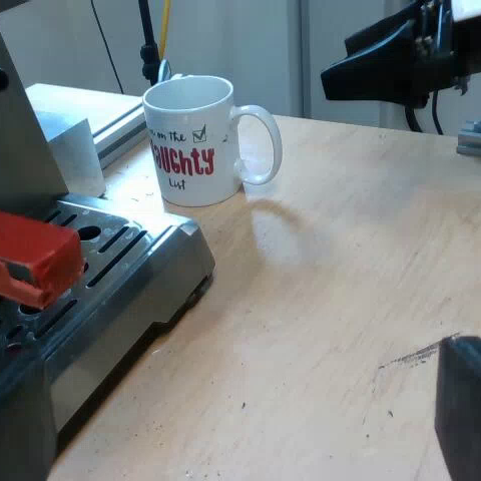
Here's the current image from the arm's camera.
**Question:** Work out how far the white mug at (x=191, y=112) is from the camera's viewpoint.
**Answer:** Roughly 19.9 in.

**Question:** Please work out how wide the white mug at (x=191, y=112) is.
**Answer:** Roughly 4.4 in.

